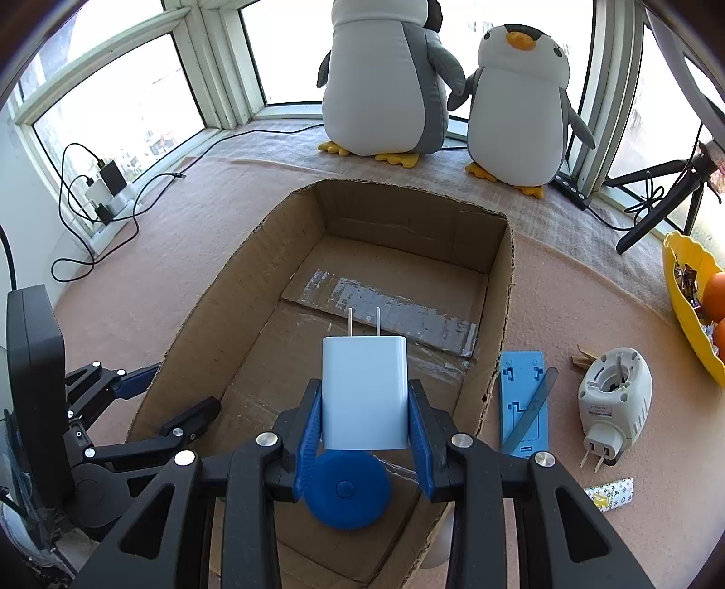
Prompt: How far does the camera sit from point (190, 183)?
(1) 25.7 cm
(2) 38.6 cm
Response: 2

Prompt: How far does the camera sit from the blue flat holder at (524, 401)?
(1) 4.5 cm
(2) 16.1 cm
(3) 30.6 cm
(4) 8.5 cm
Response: 2

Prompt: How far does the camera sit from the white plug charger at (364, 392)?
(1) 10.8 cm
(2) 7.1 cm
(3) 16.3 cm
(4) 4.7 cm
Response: 1

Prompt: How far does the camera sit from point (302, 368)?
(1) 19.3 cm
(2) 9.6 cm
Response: 1

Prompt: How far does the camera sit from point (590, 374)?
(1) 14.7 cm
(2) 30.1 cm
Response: 1

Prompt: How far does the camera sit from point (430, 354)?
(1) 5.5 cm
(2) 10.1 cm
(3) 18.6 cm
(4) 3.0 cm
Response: 3

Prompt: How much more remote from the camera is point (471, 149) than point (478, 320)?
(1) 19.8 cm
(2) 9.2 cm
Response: 2

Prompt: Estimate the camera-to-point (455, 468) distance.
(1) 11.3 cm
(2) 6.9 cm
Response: 2

